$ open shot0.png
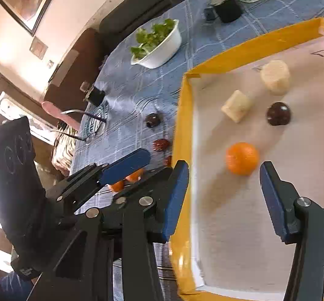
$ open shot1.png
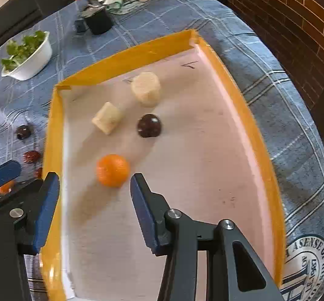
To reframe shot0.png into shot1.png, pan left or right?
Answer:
right
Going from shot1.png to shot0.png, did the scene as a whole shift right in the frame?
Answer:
yes
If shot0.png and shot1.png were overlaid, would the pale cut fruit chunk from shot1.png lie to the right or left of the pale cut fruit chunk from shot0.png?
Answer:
left
